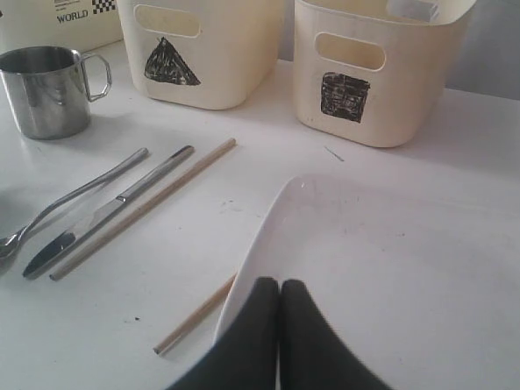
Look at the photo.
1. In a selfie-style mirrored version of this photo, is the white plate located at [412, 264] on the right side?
no
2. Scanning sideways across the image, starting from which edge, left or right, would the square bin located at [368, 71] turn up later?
left
